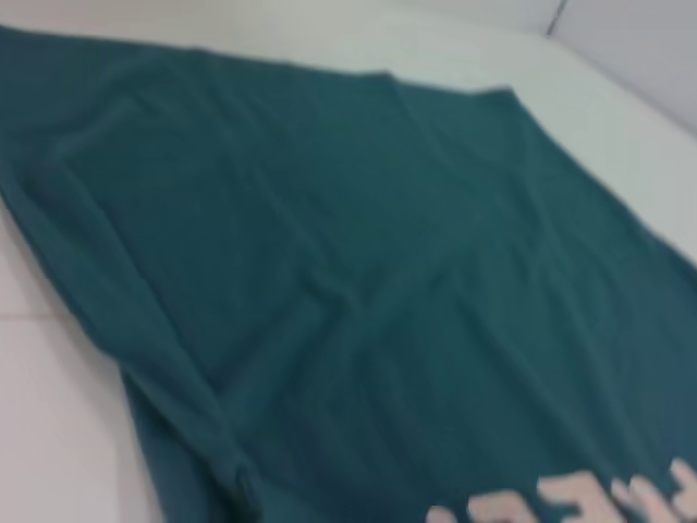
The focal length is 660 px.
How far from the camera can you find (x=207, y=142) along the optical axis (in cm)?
45.7

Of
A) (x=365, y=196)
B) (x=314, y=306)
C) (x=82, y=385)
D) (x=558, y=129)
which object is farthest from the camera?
(x=558, y=129)

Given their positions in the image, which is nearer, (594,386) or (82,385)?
(82,385)

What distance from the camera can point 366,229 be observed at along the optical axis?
1.422 feet

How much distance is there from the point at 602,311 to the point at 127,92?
359mm

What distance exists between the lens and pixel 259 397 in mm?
294

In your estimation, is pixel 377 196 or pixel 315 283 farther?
pixel 377 196

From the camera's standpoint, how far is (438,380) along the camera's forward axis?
0.339 meters

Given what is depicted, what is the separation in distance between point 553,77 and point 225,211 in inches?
24.59

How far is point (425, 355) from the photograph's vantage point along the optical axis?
0.351m

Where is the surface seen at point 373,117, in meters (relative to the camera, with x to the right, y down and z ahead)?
(0.027, -0.131, 0.580)

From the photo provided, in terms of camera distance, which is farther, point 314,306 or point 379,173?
point 379,173

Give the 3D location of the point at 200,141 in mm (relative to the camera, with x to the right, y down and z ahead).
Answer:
(-96, -86, 456)

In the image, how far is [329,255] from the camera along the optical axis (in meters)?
0.397

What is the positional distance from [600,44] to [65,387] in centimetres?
93.7

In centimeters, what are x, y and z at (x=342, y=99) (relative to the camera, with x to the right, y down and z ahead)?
(0.1, -14.8, 58.9)

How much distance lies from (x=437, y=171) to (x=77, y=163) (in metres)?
0.274

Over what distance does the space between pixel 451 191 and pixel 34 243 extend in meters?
0.304

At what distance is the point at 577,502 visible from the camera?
0.992 feet

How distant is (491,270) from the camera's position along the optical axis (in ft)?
1.443

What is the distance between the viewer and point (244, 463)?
26.3 centimetres

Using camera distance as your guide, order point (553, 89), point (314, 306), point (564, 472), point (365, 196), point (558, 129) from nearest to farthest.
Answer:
point (564, 472)
point (314, 306)
point (365, 196)
point (558, 129)
point (553, 89)

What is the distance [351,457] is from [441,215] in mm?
238
